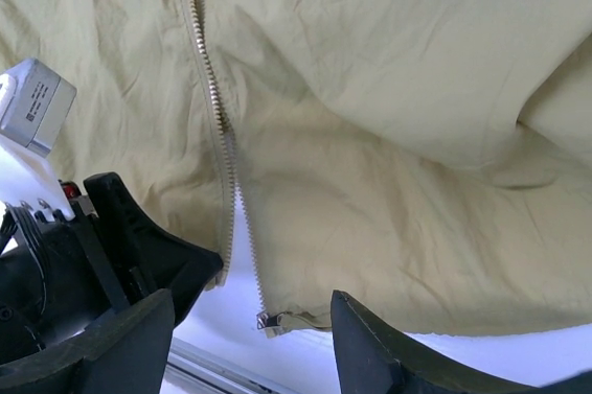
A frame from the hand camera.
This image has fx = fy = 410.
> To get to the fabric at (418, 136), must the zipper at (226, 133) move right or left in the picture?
Right.
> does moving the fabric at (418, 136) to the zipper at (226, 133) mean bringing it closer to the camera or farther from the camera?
Farther.
